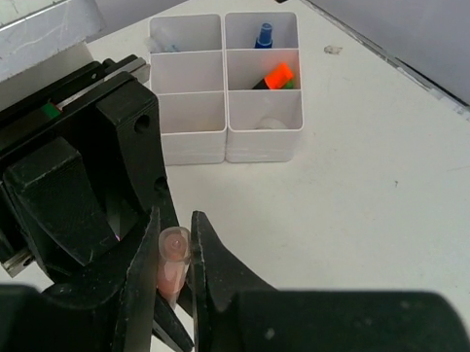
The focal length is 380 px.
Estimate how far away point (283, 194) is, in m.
0.50
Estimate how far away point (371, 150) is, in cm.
52.8
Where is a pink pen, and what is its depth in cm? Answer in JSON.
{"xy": [171, 264], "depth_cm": 14.0}
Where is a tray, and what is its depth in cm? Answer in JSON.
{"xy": [193, 148], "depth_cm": 49.2}
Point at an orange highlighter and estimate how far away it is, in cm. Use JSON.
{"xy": [274, 77], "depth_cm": 48.9}
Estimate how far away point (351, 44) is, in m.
0.64
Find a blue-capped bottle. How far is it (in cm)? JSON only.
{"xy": [262, 35], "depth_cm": 48.0}
